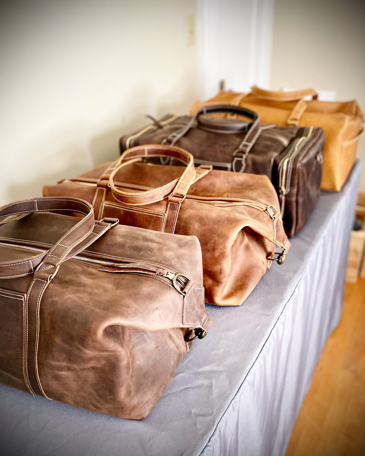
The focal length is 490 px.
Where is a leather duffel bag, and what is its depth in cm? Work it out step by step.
Pixel: (192, 212)
Edges: (44, 186), (284, 256)
Span in pixels = √((284 − 44)² + (256 − 186)²) = 250 px
True span ≈ 47.0 cm
Distance = focal length × true span ÷ span in pixels = 490 × 47.0 ÷ 250 = 92.1 cm
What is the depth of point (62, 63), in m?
1.126
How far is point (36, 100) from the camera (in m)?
1.090
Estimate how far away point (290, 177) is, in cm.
106.9
